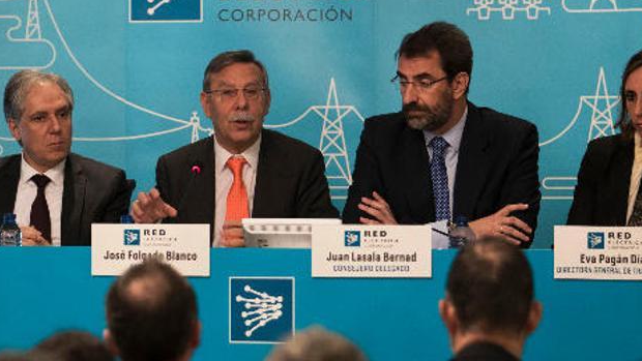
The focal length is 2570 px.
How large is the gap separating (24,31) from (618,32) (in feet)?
9.60

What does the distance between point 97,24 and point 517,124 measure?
3.39 meters

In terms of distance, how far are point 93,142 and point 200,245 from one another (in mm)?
4887

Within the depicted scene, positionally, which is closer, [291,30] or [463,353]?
[463,353]

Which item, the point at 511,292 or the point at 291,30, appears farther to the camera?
the point at 291,30

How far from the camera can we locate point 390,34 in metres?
12.5

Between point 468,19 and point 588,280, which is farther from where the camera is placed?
point 468,19

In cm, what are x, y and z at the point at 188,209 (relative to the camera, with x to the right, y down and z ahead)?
(-51, 11, 1003)

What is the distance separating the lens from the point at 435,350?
7.82 meters

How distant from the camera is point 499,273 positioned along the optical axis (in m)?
5.64

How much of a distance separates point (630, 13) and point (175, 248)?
4858 mm

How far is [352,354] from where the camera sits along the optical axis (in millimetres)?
3767

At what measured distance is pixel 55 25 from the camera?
12753 millimetres

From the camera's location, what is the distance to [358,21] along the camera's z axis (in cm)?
1251

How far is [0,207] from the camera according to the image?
32.4 feet

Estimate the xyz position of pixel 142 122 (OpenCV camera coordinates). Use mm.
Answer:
(-882, -286, 12707)

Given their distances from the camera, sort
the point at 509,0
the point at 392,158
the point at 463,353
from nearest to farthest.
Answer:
the point at 463,353, the point at 392,158, the point at 509,0

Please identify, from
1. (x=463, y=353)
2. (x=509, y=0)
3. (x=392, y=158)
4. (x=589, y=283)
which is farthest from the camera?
(x=509, y=0)

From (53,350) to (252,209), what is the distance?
5374mm

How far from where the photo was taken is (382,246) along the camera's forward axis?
7.82 metres

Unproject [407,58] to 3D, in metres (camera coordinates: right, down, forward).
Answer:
(0.34, -0.48, 10.17)

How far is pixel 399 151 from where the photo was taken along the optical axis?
395 inches

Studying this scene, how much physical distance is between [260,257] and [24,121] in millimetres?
2481
